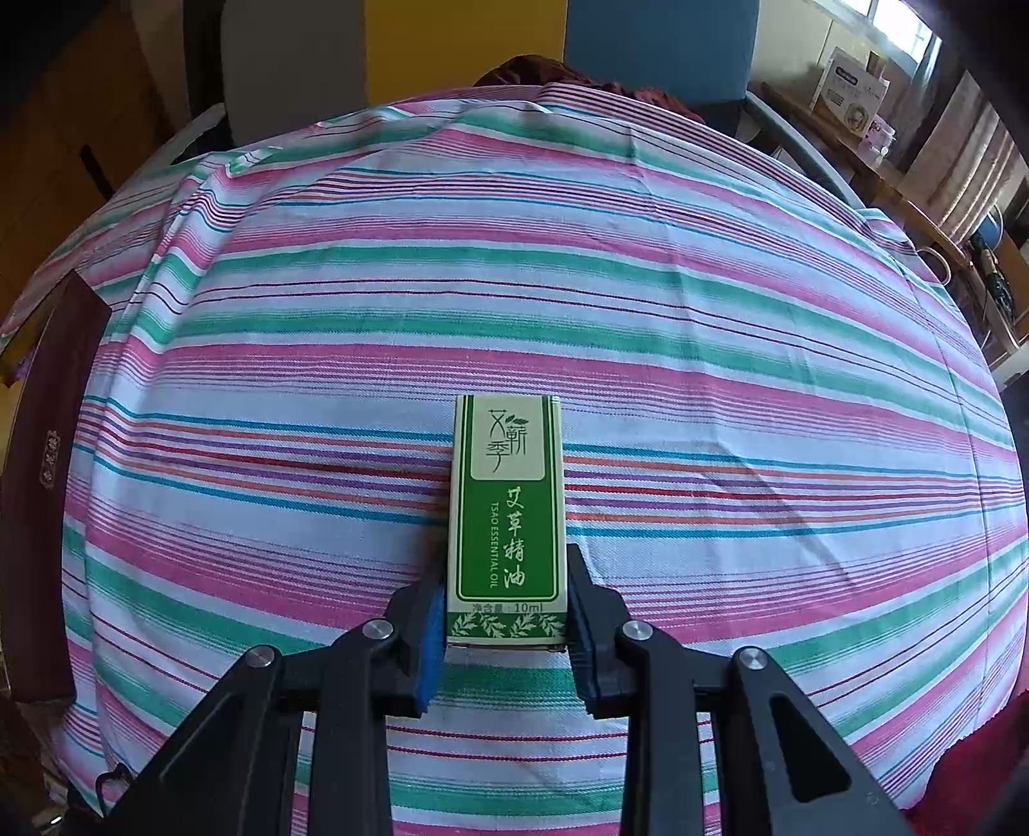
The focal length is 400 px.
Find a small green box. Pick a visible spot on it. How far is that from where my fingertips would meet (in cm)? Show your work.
Where the fingertips would meet: pixel (508, 557), depth ≈ 12.9 cm
Small green box: pixel (505, 558), depth ≈ 9.9 cm
Forward = object depth - fingertip depth = 9.9 - 12.9 = -3.0 cm
Right of the fingertips ≈ -0.1 cm
Down from the fingertips ≈ -0.9 cm
Straight-line distance = √(forward² + right² + down²) = √((-3.0)² + (-0.1)² + (-0.9)²) = 3.1 cm
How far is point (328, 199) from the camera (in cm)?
19.2
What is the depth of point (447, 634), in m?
0.09
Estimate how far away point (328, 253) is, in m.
0.17
